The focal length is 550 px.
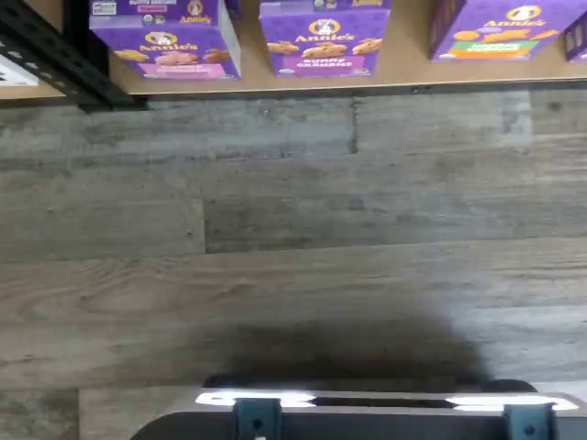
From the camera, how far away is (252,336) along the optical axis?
835mm

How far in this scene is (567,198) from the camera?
32.76 inches

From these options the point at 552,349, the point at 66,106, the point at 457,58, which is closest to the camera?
the point at 457,58

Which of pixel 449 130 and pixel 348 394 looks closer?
pixel 348 394

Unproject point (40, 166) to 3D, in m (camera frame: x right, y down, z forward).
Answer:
(-0.405, -0.099, 0.865)

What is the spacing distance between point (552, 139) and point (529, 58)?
0.140 m

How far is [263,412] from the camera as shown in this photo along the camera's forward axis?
47.8cm

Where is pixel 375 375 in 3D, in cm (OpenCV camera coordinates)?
(11.0, 21.6, 82.3)

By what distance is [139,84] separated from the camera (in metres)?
0.791

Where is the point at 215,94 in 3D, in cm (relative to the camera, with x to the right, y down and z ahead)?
(-13.3, -20.9, 85.5)

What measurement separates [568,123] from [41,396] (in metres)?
0.895

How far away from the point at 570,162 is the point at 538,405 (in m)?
0.482

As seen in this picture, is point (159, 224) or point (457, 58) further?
point (159, 224)

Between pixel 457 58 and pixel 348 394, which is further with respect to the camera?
pixel 457 58

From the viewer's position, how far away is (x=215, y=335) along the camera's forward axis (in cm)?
83.8

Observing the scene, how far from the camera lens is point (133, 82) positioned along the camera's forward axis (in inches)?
31.16

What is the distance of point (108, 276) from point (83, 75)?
304 millimetres

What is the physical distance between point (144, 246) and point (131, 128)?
0.604 feet

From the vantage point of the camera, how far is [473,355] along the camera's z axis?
2.692ft

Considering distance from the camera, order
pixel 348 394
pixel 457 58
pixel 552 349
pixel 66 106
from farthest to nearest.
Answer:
1. pixel 66 106
2. pixel 552 349
3. pixel 457 58
4. pixel 348 394

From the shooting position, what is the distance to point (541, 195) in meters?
0.834

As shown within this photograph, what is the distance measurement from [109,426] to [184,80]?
52.3 cm

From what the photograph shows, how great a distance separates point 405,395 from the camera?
0.569 metres
